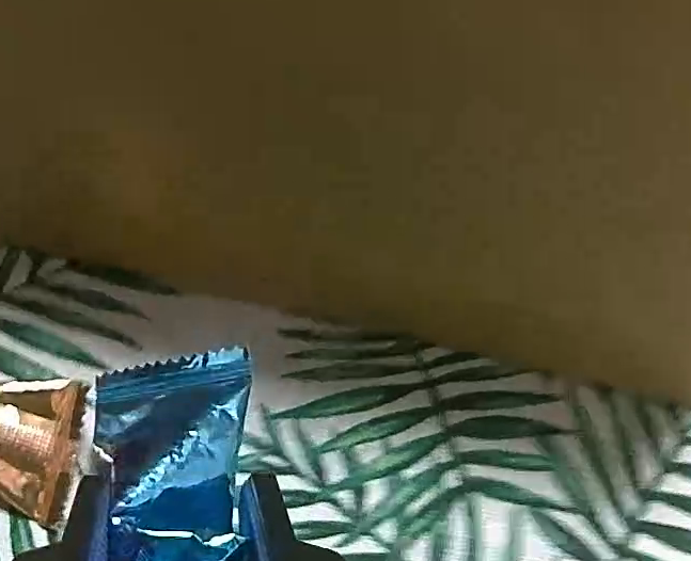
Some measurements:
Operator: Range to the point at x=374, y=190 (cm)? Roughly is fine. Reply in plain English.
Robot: The point at x=374, y=190 is at a depth of 15 cm.
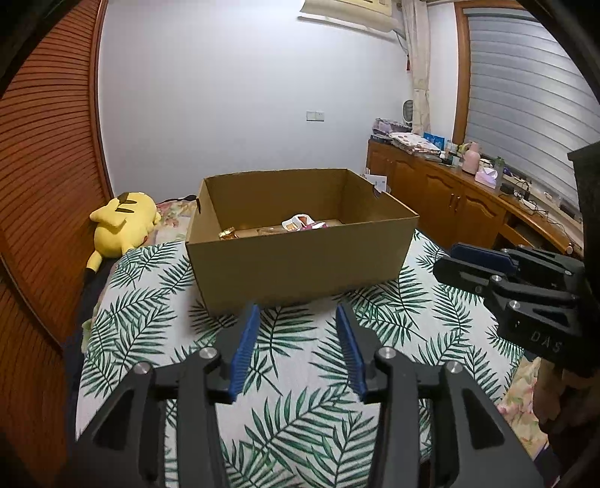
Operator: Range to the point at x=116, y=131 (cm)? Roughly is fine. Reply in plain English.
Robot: The point at x=116, y=131 is at a depth of 131 cm.
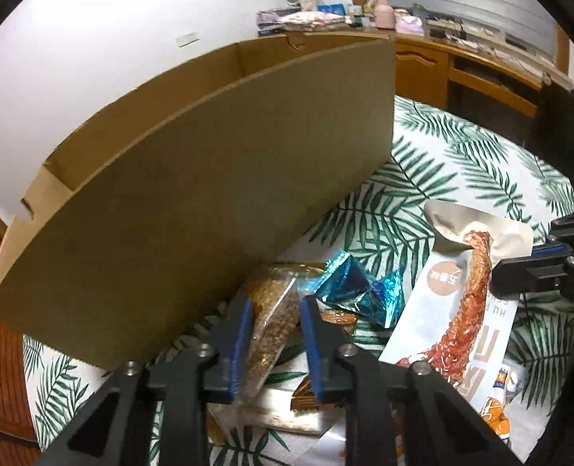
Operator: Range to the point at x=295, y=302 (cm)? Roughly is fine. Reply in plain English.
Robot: The point at x=295, y=302 is at a depth of 13 cm.
